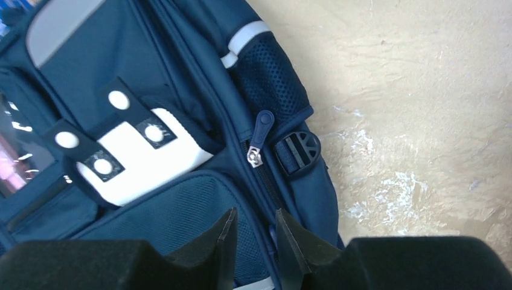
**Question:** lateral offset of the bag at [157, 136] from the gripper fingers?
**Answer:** From here, 7.8 cm to the left.

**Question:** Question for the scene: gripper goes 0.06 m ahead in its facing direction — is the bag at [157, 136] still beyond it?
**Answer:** Yes.

